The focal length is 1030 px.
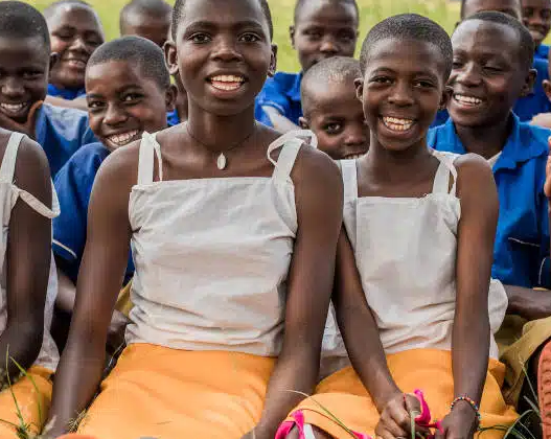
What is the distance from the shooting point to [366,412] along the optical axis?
253 centimetres

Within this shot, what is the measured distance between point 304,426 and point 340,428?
9cm

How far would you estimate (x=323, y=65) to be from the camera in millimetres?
3728

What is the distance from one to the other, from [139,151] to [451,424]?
110cm

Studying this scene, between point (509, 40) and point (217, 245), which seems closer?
point (217, 245)

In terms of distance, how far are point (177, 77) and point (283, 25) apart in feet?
30.4

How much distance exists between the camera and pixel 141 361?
107 inches

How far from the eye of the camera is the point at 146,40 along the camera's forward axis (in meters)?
3.83

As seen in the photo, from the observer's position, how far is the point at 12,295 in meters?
2.86

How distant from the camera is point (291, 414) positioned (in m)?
2.44

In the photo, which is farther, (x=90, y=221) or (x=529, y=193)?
(x=529, y=193)

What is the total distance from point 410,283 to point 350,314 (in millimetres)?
191

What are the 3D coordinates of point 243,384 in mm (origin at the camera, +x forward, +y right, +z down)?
(2634, -83, 423)

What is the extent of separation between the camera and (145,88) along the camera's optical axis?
361 cm

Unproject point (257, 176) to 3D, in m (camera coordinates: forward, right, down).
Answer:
(2.78, -0.05, -0.12)

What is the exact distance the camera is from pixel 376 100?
293 centimetres

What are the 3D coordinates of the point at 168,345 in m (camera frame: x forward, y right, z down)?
(2.74, -0.28, 0.34)

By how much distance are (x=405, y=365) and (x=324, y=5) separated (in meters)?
2.48

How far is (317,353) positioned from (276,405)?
227mm

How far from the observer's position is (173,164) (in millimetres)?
2813

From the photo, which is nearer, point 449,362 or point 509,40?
point 449,362
